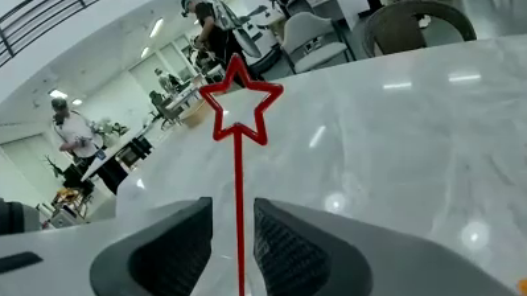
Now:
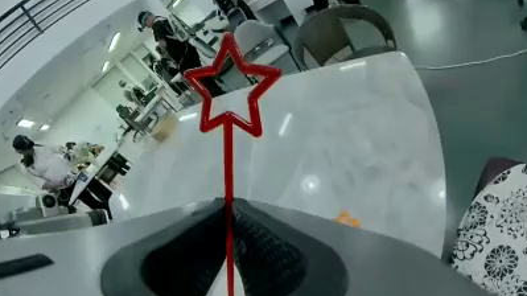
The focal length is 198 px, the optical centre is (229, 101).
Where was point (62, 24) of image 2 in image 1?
[106, 2]
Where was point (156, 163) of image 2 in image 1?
[183, 150]
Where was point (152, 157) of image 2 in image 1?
[179, 145]
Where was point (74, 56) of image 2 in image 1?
[115, 36]
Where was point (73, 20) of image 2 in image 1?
[117, 0]
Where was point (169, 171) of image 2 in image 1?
[198, 165]
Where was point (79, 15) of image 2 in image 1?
out of view
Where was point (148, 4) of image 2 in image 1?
out of view
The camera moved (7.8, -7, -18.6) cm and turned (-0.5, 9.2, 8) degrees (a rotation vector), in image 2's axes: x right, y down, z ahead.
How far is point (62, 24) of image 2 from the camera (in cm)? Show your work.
Match in image 1: (106, 2)
Lens distortion: too large to triangulate
Depth by eye ≈ 281.4 cm
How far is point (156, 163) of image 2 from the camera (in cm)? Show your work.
Match in image 1: (183, 150)
Lens distortion: small
With the camera's turn undone = (183, 150) rotated by (0.5, -9.2, -8) degrees = (156, 159)
Disparity in y = 159 - 163 = -4 px, too small to triangulate
Depth by eye ≈ 81.7 cm
